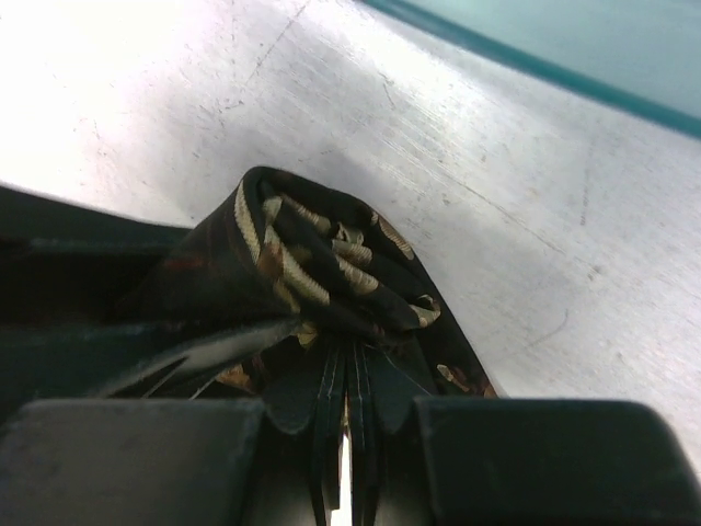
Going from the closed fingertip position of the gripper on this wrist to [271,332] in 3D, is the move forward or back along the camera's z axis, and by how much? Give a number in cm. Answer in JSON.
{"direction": "back", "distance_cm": 3.4}

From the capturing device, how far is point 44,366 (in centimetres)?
7.2

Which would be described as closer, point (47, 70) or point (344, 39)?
point (344, 39)

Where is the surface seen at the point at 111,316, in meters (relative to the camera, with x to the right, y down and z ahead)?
(-0.058, 0.013, 0.105)

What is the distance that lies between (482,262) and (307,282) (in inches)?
2.82

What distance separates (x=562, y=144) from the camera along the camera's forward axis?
121 millimetres

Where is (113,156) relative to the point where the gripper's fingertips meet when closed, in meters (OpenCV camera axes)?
(-0.097, -0.064, 0.033)

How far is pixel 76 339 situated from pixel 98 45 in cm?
13.6

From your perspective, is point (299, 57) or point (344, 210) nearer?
point (344, 210)

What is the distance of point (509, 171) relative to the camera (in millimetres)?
128

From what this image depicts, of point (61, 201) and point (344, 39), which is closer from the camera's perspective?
point (61, 201)

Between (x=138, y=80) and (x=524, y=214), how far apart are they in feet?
0.48

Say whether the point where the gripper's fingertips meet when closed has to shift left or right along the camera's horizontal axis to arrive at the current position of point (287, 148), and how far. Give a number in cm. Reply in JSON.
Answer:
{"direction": "left", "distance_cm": 1.8}

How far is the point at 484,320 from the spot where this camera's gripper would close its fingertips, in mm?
50

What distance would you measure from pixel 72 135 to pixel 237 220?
0.14m

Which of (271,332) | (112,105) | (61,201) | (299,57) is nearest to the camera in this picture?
(61,201)

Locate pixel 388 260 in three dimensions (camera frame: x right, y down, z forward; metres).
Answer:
(0.012, 0.000, 0.125)

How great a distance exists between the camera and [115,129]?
0.18 meters

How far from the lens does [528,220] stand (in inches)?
5.18

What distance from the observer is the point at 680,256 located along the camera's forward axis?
0.12 metres

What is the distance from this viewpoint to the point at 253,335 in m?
0.11

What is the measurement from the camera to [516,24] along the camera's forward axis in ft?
0.37

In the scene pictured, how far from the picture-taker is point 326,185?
0.15 metres

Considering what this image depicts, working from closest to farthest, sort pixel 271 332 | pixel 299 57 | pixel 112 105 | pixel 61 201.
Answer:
pixel 61 201
pixel 271 332
pixel 299 57
pixel 112 105

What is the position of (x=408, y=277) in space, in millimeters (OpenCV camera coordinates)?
(18, 5, 128)

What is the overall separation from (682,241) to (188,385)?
0.14 metres
